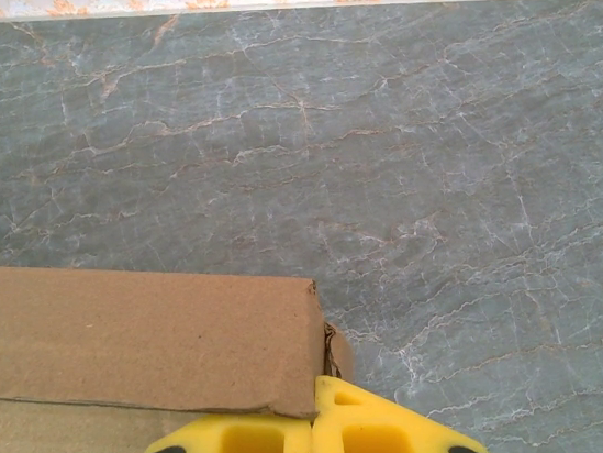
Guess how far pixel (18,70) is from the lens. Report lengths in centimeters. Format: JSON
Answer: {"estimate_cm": 38.8}
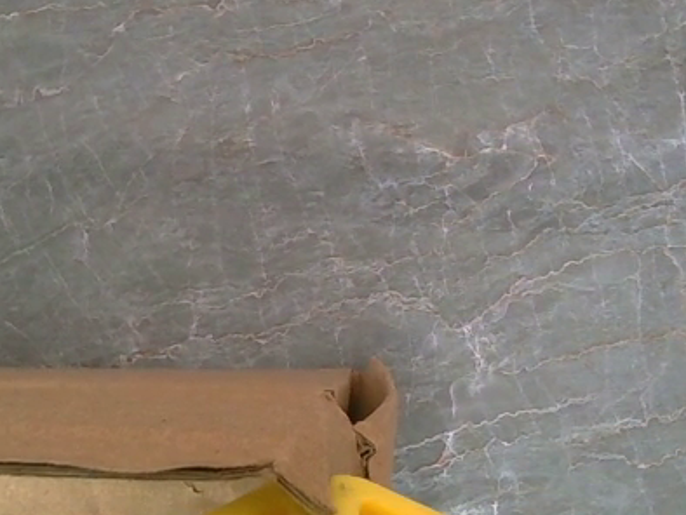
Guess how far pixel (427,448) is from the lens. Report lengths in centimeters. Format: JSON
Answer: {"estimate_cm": 27.6}
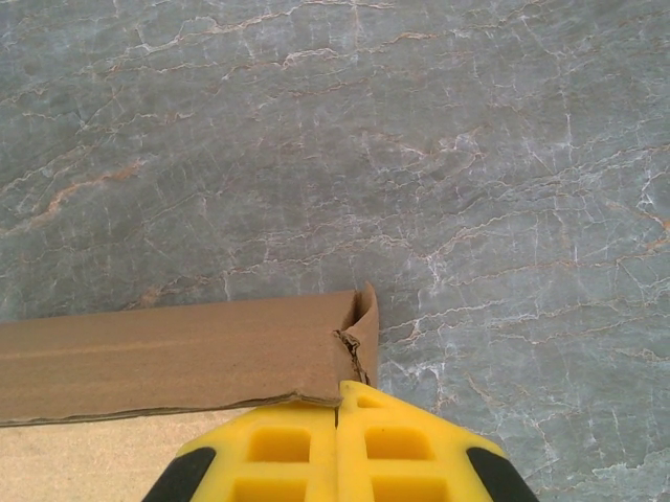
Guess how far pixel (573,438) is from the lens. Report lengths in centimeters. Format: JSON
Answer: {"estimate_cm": 25.5}
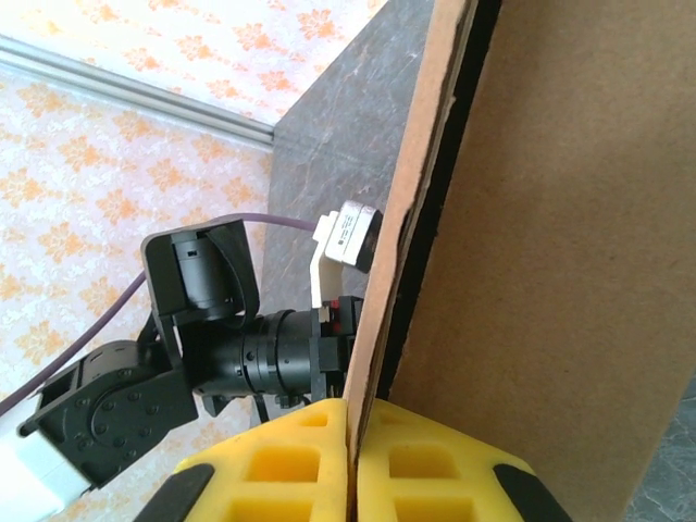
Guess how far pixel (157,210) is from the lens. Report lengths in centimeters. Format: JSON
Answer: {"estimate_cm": 69.1}
